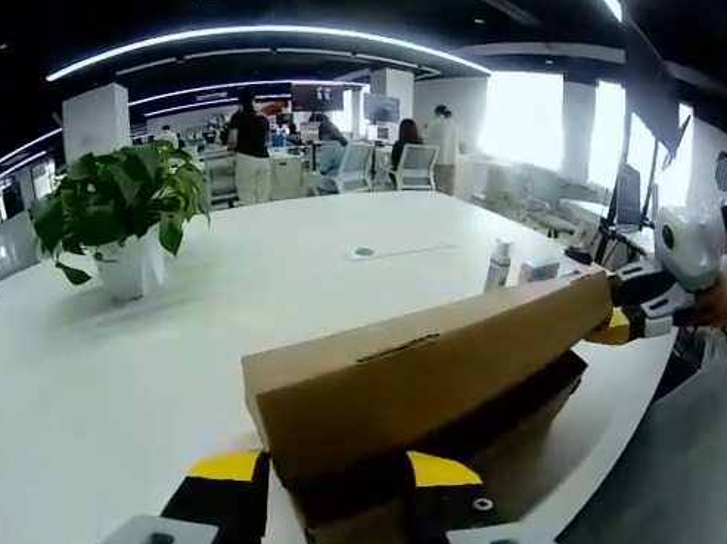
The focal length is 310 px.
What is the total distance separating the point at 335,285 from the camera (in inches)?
21.26

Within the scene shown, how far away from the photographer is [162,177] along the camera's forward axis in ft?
1.501

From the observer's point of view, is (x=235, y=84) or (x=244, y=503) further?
(x=235, y=84)

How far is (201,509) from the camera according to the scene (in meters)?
0.057

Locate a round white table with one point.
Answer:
[71,398]

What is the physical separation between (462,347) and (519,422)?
0.388 feet

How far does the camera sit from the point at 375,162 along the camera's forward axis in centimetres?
353.0

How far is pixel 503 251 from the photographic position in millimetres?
460

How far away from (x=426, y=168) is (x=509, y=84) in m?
2.773

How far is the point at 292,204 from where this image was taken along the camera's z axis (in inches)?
42.17

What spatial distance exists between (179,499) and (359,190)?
3.017 meters

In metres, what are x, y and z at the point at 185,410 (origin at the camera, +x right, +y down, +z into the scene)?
(-0.194, 0.148, 0.274)

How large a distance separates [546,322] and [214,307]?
1.522ft

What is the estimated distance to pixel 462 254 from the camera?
707 mm

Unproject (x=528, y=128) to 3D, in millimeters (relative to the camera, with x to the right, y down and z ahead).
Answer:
(2546, -2251, 3932)

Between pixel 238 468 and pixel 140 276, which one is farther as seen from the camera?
pixel 140 276

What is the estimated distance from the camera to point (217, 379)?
1.060ft

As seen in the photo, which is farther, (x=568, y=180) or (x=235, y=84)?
(x=235, y=84)
